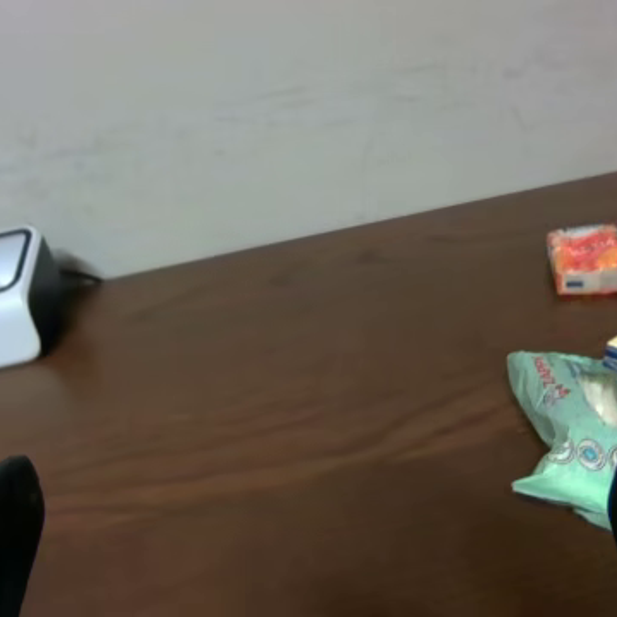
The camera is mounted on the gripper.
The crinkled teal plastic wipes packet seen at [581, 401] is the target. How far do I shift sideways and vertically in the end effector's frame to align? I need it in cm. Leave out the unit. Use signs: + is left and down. (-13.2, 9.0)
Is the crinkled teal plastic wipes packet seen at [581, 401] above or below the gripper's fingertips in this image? above
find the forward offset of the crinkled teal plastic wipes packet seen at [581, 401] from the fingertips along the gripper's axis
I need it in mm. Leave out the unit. 165
